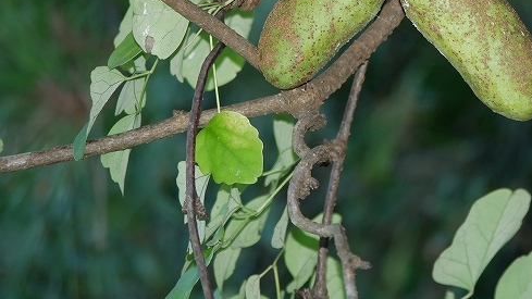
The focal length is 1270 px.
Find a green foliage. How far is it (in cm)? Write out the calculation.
Location: (481, 237)
Opposite edges: (443, 284), (521, 189)
Size in the image = √((521 - 443)² + (284 - 189)²) = 123 px
Physical size ≈ 5.2 cm
Depth = focal length × physical size / size in the image = 1270 × 5.2 / 123 = 53.7 cm
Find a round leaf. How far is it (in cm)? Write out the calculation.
Location: (230, 149)
Opposite edges: (213, 116), (247, 183)
Size in the image = √((247 - 213)² + (183 - 116)²) = 75 px
Physical size ≈ 2.8 cm
Depth = focal length × physical size / size in the image = 1270 × 2.8 / 75 = 47.4 cm
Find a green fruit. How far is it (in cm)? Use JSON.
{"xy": [474, 30], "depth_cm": 45.5}
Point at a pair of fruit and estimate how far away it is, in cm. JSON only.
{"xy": [429, 10], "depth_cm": 45.9}
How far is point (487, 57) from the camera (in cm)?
45.6
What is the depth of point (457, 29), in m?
0.46
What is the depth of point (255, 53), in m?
0.48
